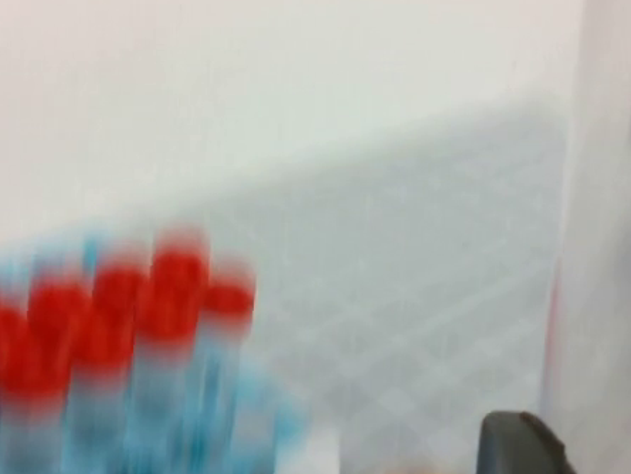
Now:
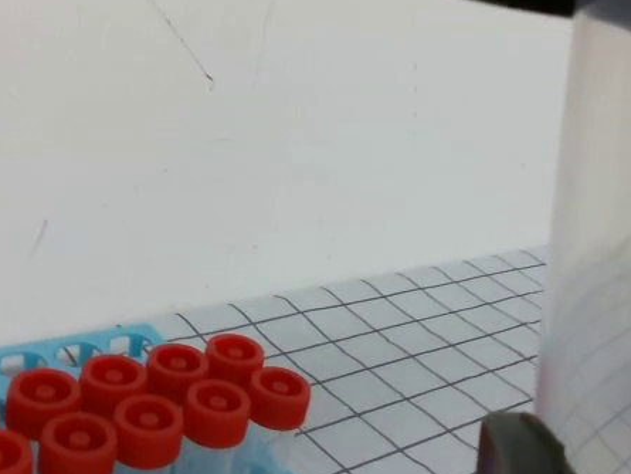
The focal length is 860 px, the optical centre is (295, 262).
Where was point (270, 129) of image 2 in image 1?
[204, 15]
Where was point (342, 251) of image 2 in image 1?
[294, 132]
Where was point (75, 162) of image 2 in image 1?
[6, 72]
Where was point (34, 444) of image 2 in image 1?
out of view
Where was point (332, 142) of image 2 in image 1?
[270, 21]
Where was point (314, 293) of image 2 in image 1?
[271, 176]
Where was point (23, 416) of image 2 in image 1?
out of view
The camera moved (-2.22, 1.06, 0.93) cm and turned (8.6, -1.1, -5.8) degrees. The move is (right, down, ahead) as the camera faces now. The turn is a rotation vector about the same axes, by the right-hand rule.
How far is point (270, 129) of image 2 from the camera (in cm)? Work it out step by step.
In image 1: (204, 15)
Lens distortion: small
Without the rotation = (204, 15) rotated by (-8.6, 1.1, 5.8) degrees = (241, 143)
Shift in x = 241 − 270 = -29 px
Pixels from centre = 241 − 295 = -54 px
Depth = (focal length × move right − pixels from centre × move ahead) ÷ shift = (860 × (-2.22) − (-54) × 0.93) ÷ (-29) = (-1909.2 − (-50.22)) ÷ (-29) = -1858.98 ÷ (-29) = 64.1 cm
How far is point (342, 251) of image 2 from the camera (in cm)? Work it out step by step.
In image 1: (294, 132)
Lens distortion: small
Without the rotation = (294, 132) rotated by (-8.6, 1.1, 5.8) degrees = (317, 263)
Shift in x = 317 − 342 = -25 px
Pixels from centre = 317 − 295 = 22 px
Depth = (focal length × move right − pixels from centre × move ahead) ÷ shift = (860 × (-2.22) − 22 × 0.93) ÷ (-25) = (-1909.2 − 20.46) ÷ (-25) = -1929.66 ÷ (-25) = 77.2 cm
